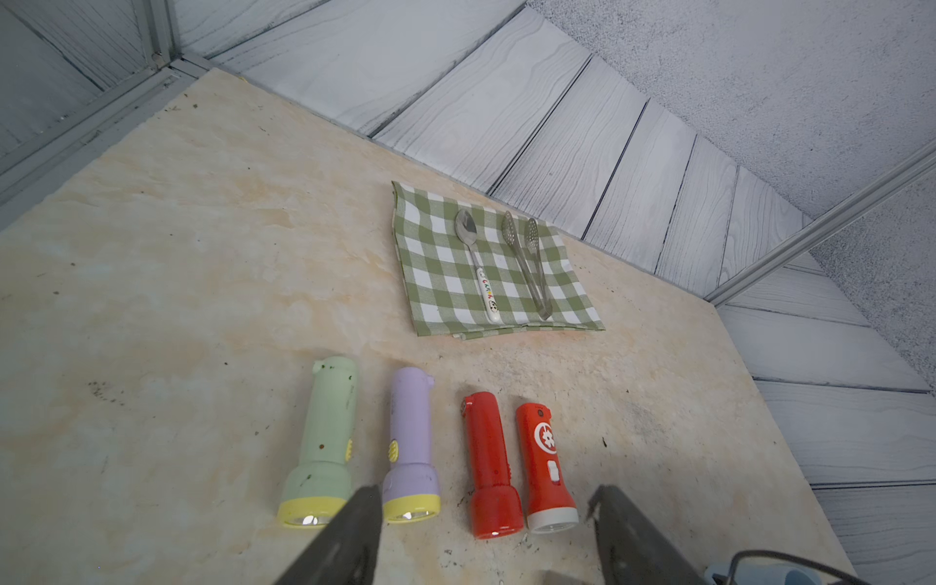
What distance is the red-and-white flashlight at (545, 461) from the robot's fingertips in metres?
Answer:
0.250m
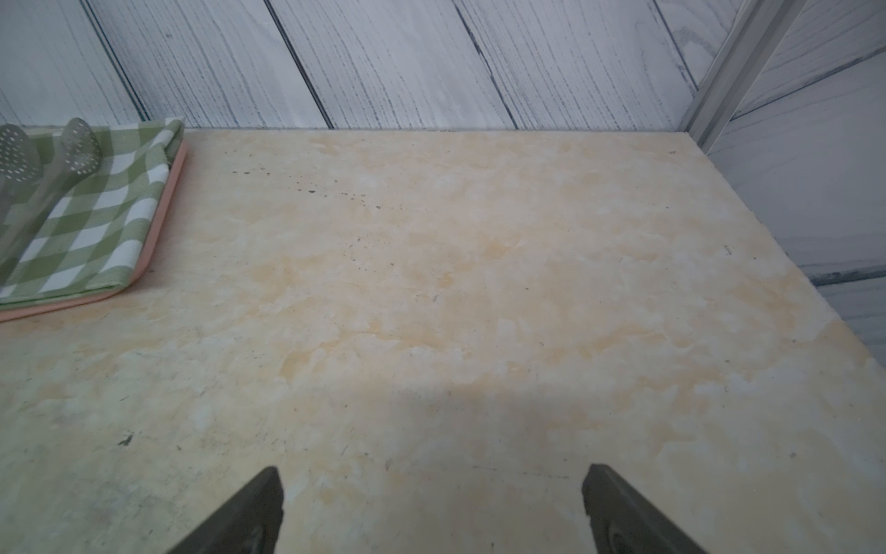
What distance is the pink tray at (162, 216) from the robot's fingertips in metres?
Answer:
0.289m
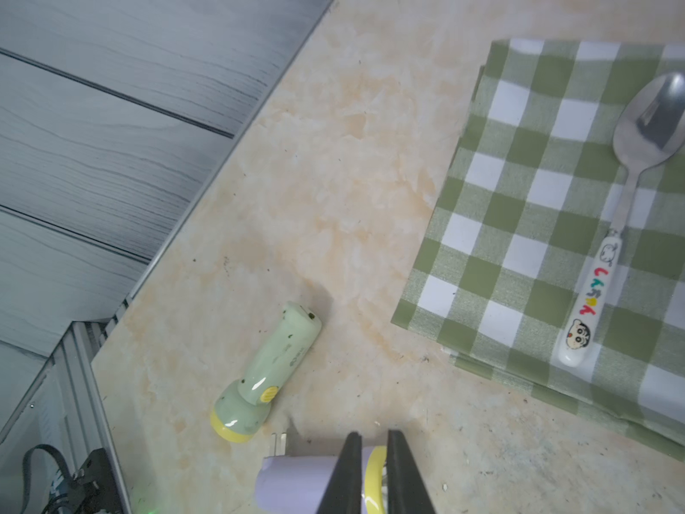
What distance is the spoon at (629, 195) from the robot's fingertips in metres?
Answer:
0.208m
